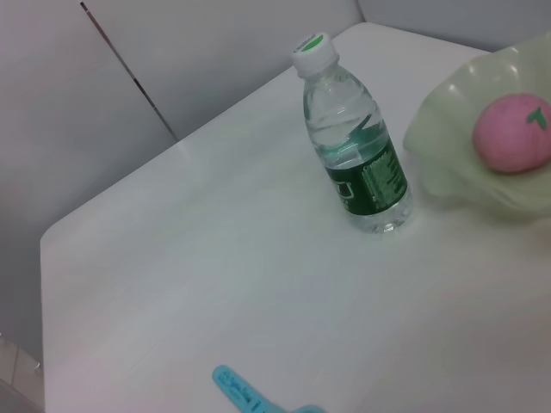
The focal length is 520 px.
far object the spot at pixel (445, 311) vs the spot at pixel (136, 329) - The spot at pixel (136, 329).
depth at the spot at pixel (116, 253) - 640 millimeters.
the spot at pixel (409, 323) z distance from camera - 385 millimeters.
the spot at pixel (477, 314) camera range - 366 millimeters.
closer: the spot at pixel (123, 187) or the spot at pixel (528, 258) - The spot at pixel (528, 258).
